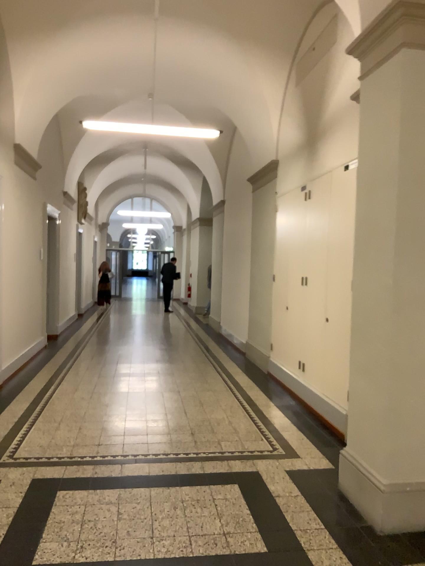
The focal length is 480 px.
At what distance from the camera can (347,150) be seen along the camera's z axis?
4.48 metres

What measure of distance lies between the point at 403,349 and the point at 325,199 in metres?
2.56

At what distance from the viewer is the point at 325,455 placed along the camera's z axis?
12.6 ft

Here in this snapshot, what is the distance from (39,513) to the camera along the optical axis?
2.84m

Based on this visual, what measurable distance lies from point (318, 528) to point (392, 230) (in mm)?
1767

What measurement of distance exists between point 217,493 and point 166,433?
1.17 metres

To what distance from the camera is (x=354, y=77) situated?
15.0ft

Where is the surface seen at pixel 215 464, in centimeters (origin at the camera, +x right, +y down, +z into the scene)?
(1, 139, 360)

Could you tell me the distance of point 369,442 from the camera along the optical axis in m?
2.99

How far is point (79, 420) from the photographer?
4453mm

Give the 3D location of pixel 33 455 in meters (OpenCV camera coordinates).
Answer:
(-1.38, 1.33, 3.64)

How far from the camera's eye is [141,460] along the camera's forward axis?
11.9ft

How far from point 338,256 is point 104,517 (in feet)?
10.3

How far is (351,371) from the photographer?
126 inches

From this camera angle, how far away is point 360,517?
9.47ft

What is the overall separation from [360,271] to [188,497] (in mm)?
1843

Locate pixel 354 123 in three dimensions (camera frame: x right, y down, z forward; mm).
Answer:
(1308, -1466, 4426)
